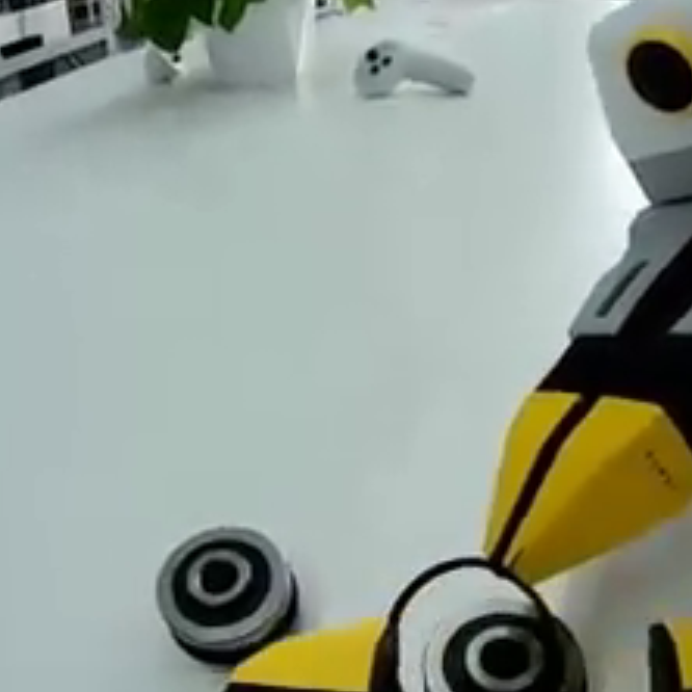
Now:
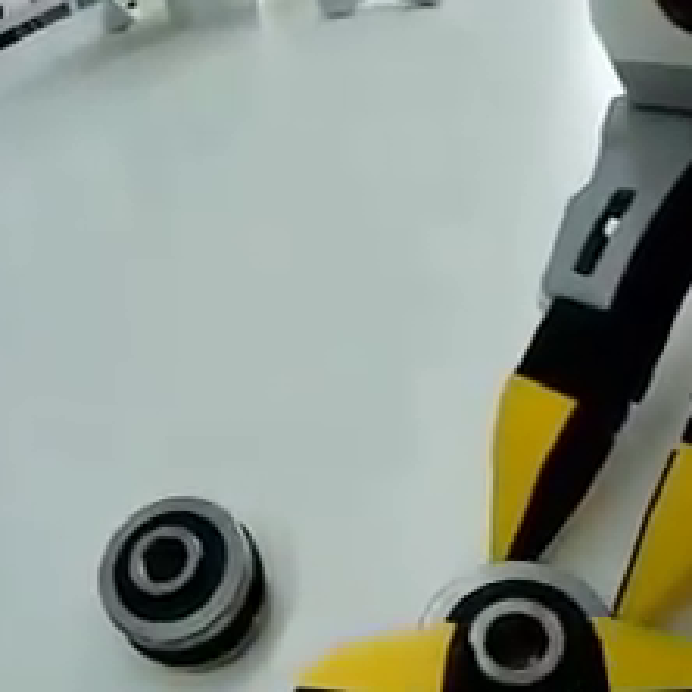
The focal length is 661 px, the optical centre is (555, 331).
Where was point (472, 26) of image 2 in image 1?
[500, 113]
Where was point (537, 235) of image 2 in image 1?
[550, 324]
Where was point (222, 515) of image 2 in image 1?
[267, 543]
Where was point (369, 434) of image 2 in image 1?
[396, 488]
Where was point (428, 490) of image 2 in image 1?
[445, 538]
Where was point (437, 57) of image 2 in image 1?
[467, 146]
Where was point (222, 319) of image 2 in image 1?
[267, 377]
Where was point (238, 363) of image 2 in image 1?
[281, 417]
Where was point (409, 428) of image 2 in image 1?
[431, 485]
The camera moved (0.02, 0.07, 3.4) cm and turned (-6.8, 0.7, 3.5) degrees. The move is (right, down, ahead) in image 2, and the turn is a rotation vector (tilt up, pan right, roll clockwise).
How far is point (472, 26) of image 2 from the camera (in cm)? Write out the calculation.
Same point in image 1: (500, 113)
Lens distortion: too large to triangulate
Depth ≈ 52.3 cm
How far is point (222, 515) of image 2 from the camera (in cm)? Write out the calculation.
Same point in image 1: (267, 543)
Lens distortion: too large to triangulate
Depth ≈ 14.1 cm
